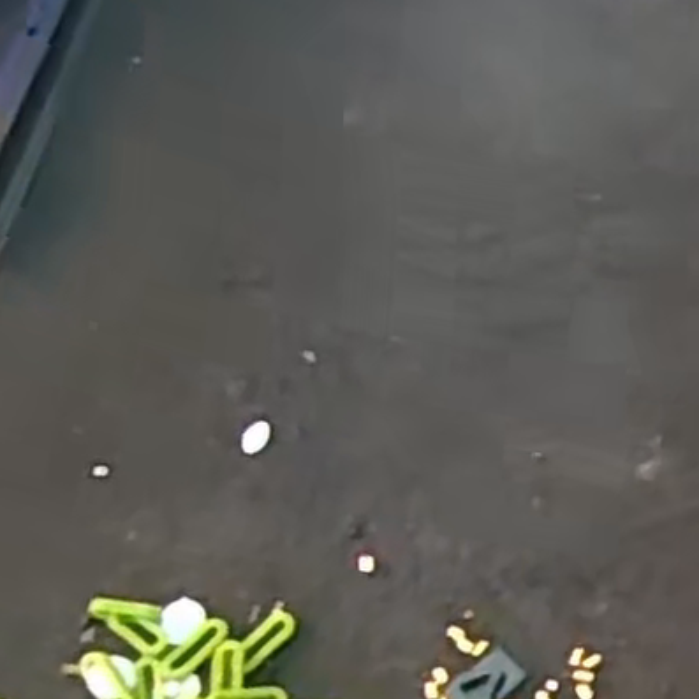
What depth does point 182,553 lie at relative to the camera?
13.48 inches

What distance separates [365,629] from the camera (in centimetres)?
31.9

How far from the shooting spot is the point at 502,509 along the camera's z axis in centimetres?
33.0

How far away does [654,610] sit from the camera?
0.996 feet

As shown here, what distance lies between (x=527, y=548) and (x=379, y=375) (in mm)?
73

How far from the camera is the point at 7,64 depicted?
0.448m

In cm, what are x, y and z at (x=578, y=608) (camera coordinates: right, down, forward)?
(6.0, 6.8, 30.8)

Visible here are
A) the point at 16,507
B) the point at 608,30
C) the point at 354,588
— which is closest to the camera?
the point at 354,588

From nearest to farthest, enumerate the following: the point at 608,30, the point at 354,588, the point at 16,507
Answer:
the point at 354,588
the point at 16,507
the point at 608,30

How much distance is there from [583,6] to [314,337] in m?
0.163

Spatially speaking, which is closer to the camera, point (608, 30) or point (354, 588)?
point (354, 588)

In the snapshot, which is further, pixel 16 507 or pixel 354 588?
pixel 16 507

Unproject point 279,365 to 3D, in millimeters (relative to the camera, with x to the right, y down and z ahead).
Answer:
(-20, 5, 369)

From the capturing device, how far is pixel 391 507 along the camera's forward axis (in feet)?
1.103

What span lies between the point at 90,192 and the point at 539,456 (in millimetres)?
181

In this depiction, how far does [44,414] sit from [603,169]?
0.620 feet

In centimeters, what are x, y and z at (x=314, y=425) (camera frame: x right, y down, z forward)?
(-0.9, 2.2, 35.8)

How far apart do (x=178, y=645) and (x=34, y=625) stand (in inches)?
1.70

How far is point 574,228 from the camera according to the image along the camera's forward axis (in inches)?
14.76

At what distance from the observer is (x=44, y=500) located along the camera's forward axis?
14.27 inches

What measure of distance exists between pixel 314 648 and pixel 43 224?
0.177m

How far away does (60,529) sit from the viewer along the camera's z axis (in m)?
0.356
